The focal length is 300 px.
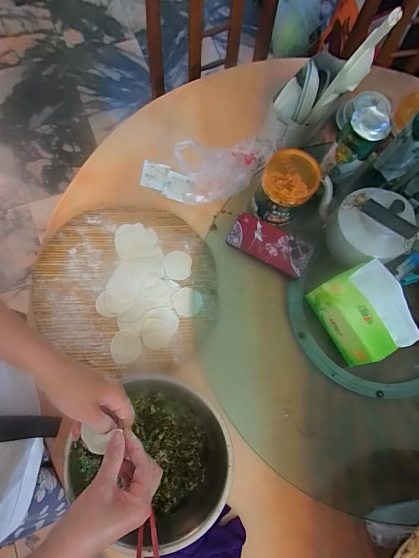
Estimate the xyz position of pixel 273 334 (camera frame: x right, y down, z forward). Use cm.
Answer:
(12.1, 11.8, 59.3)

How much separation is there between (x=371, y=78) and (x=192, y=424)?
0.939 meters

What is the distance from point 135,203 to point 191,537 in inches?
24.22

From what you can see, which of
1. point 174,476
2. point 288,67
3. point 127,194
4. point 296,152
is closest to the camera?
point 174,476

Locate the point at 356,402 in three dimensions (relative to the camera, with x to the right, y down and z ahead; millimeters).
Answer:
(269, 239, 561)

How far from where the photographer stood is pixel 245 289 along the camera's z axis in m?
0.621

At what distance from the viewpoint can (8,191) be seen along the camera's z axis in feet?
4.627

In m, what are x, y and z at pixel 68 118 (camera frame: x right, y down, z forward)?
(-0.736, -0.785, 1.611)

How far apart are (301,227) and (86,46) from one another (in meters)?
1.768

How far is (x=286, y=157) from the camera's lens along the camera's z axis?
0.614m

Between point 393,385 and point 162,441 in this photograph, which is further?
point 393,385

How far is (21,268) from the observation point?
1.288 m

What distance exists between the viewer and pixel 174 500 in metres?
0.422

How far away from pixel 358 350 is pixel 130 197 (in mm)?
536

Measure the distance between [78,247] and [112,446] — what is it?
416 millimetres

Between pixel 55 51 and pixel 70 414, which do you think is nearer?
pixel 70 414

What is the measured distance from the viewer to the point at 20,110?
5.259 feet

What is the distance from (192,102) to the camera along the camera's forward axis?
78.7 centimetres

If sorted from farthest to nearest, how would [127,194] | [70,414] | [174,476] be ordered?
[127,194]
[174,476]
[70,414]

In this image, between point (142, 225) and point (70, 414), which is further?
point (142, 225)

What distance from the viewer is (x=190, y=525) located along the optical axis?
373 mm

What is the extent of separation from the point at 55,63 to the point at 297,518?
2.207 meters

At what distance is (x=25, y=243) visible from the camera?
4.361ft
